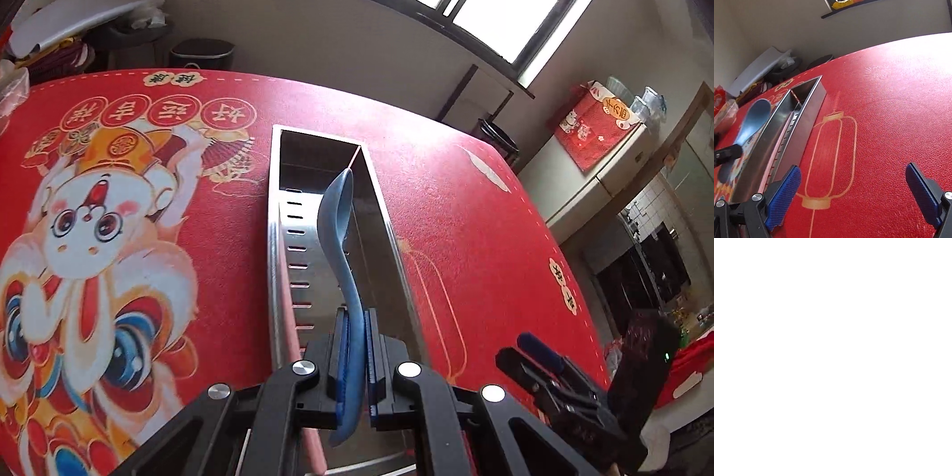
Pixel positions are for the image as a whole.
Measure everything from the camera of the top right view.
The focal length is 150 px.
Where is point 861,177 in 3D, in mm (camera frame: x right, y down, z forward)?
(29, 62, 145)

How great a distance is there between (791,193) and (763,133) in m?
0.184

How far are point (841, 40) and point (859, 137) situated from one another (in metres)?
1.109

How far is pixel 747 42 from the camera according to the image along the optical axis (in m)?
1.157

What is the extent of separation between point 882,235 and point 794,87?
32.6 centimetres

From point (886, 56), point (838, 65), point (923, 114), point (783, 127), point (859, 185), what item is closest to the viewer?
point (859, 185)

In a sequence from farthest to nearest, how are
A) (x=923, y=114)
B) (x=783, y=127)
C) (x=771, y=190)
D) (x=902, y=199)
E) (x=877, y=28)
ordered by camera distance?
(x=877, y=28) > (x=783, y=127) > (x=923, y=114) > (x=902, y=199) > (x=771, y=190)

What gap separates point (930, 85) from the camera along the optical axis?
193mm

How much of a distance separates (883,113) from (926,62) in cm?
17.3

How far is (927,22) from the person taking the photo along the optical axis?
2.585ft

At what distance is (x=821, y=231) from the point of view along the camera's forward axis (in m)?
0.118

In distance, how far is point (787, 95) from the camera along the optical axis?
0.323m

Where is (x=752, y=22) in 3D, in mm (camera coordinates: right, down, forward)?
(-810, -935, 1022)

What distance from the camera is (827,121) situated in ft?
0.807

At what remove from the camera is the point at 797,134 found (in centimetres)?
20.7

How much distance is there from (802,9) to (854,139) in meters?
1.224

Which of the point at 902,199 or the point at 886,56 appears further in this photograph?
the point at 886,56

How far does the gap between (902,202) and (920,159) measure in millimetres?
49

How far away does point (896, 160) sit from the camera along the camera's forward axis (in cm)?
14.0

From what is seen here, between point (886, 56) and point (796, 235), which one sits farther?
point (886, 56)

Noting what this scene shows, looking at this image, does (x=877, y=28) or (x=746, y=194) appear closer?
(x=746, y=194)

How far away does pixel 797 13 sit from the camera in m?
0.964

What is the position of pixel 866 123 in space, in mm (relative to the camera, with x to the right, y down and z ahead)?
(46, 6, 199)
